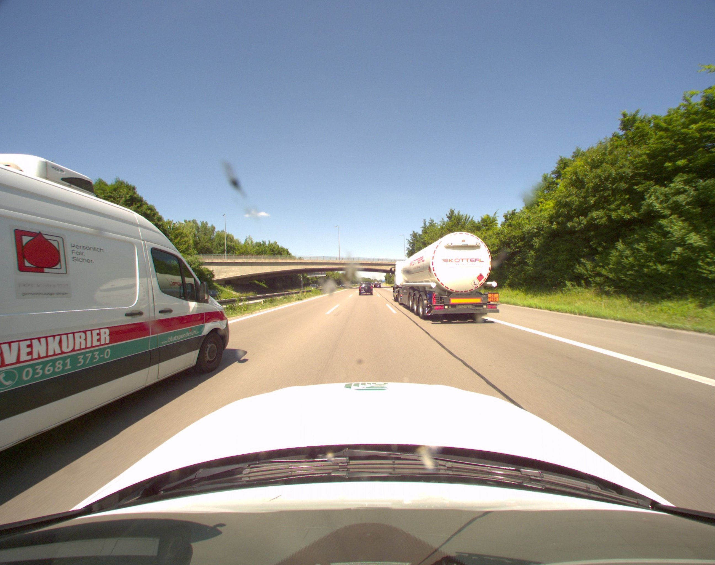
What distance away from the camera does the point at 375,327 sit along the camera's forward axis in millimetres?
9272

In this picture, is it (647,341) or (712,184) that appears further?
(712,184)

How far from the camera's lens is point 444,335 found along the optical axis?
306 inches

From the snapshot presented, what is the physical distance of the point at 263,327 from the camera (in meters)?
9.89

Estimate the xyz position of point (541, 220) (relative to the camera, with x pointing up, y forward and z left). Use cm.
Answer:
(465, 2090, -1402)

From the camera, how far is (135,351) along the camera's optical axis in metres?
3.16

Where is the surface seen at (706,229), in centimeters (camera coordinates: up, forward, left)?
(204, 1085, -1393)

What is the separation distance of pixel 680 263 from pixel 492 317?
8.93 meters

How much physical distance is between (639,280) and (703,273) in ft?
7.68

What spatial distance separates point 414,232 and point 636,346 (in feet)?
211

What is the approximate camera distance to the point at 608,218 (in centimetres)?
1543

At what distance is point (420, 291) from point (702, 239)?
37.0ft

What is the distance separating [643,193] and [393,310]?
14.6 m

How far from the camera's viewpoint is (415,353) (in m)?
5.85

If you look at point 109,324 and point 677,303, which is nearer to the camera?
point 109,324

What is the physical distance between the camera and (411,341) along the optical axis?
7.05m

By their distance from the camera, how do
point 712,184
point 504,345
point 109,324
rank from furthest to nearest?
point 712,184 > point 504,345 > point 109,324

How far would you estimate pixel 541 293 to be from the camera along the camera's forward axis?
66.1 feet

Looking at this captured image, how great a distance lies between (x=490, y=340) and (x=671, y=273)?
37.1ft

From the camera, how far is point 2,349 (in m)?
2.06

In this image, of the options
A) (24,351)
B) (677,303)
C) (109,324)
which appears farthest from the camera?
(677,303)

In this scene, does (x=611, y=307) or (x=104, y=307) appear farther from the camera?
(x=611, y=307)

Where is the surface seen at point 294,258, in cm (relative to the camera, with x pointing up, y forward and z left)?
(557, 6766, 1712)
